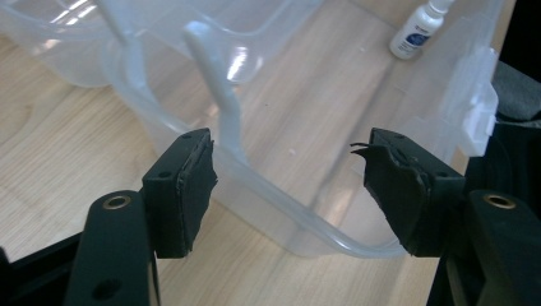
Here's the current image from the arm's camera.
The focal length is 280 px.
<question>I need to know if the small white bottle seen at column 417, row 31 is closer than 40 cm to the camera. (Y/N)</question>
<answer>Y</answer>
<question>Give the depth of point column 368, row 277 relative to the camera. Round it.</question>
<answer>approximately 22 cm</answer>
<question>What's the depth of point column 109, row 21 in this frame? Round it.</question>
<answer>approximately 12 cm</answer>
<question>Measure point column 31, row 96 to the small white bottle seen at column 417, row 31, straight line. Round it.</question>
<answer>approximately 37 cm</answer>
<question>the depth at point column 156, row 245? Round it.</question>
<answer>approximately 8 cm</answer>
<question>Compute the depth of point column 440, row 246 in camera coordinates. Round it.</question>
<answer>approximately 8 cm</answer>
